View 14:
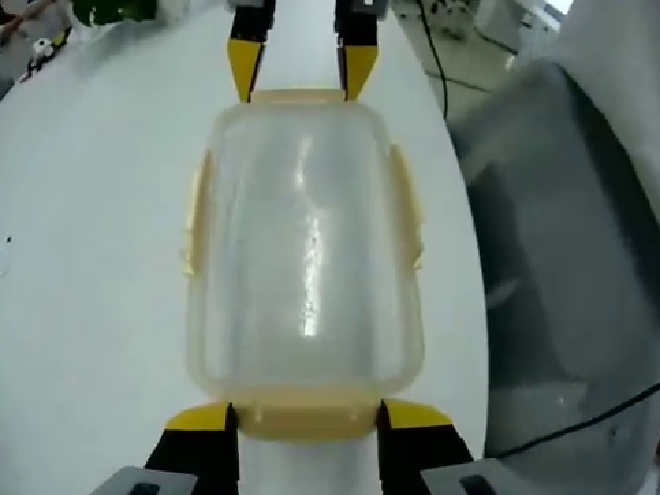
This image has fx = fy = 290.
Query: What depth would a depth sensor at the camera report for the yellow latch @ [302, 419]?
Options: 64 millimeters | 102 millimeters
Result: 102 millimeters
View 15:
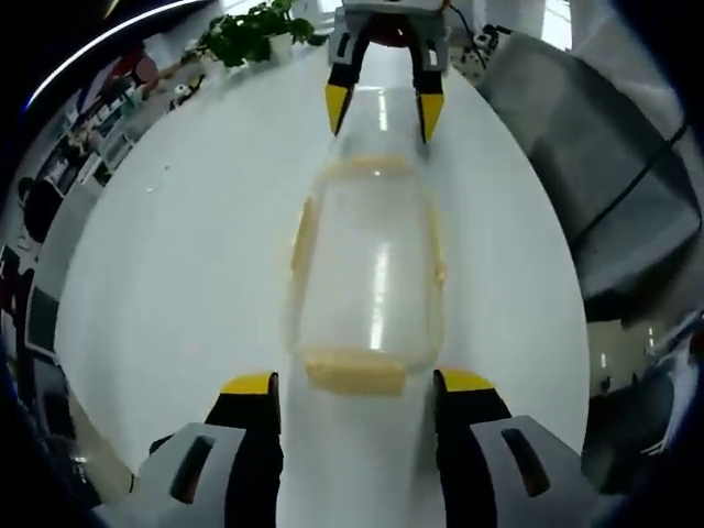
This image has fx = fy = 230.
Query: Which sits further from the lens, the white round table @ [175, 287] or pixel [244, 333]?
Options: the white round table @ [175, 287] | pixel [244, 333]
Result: the white round table @ [175, 287]
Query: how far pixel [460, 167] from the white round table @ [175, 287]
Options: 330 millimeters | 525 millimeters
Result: 330 millimeters
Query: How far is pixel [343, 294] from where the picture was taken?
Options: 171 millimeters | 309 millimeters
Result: 171 millimeters
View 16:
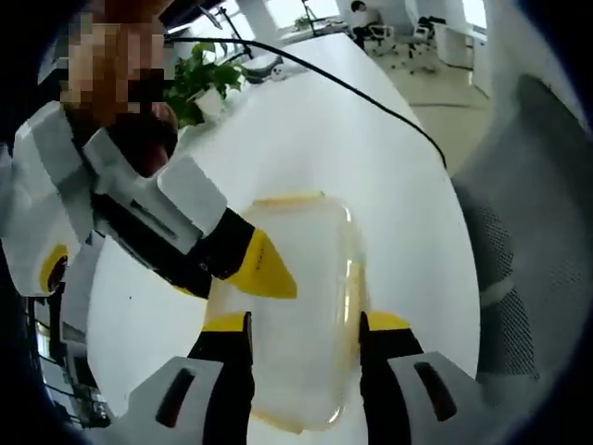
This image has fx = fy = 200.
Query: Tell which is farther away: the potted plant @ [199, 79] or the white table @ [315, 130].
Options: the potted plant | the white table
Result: the potted plant
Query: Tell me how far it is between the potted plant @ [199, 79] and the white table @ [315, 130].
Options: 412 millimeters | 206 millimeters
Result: 412 millimeters
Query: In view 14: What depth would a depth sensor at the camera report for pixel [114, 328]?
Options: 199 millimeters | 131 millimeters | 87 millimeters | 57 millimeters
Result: 199 millimeters
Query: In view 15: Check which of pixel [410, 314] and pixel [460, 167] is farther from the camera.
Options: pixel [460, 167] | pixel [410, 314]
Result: pixel [460, 167]
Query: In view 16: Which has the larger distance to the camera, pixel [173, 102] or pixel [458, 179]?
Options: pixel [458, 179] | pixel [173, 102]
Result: pixel [173, 102]
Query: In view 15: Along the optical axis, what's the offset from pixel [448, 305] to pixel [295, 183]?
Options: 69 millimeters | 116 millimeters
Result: 69 millimeters
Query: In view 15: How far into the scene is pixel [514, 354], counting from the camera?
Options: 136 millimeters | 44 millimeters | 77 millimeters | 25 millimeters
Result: 136 millimeters
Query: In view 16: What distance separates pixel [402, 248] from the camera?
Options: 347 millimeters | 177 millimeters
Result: 177 millimeters
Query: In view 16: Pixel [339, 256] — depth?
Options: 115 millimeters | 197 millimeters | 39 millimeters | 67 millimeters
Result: 197 millimeters
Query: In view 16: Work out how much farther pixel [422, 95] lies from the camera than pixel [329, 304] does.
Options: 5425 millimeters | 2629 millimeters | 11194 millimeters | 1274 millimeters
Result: 1274 millimeters
